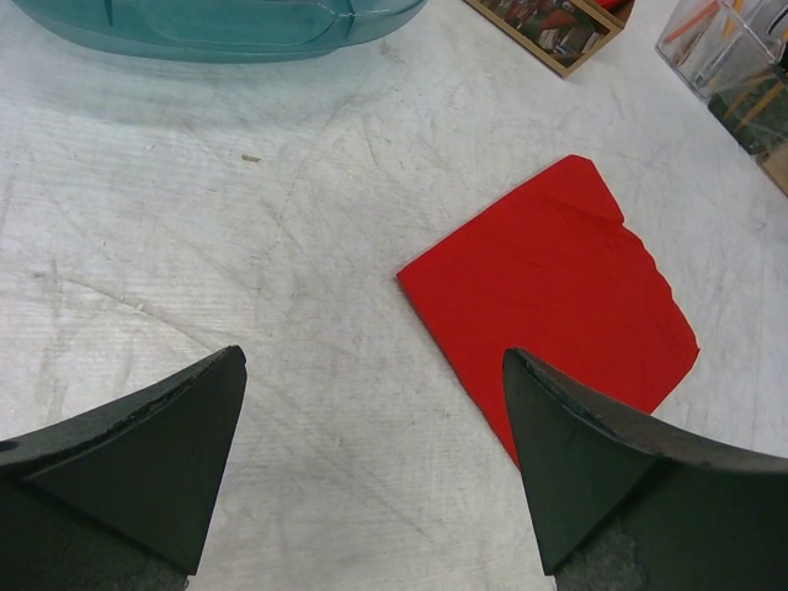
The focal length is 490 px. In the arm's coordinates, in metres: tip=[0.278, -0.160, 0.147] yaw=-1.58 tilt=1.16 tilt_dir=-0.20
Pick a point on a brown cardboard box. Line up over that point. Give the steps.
Brown cardboard box: at (562, 31)
Where the gripper would land: (286, 381)
Gap right in the image ~ 0.179 m
Gap up in the image ~ 0.262 m
Image right, in the arm's axes = (cos(yaw), sin(yaw)) = (cos(-1.58), sin(-1.58)) = (-0.009, -1.000)
Image up, in the arm's axes = (-sin(yaw), cos(yaw)) = (1.000, -0.009)
Move = gap right * image right + gap up * image up = 0.179 * (-0.009, -1.000) + 0.262 * (1.000, -0.009) = (0.260, -0.181) m
Goal = tip + move = (0.278, -0.160) + (0.260, -0.181) = (0.538, -0.341) m
Distance to move = sqrt(0.260**2 + (-0.181)**2) = 0.317 m
Lined up to begin with (within 0.02 m)? 0.317 >= 0.02, so no
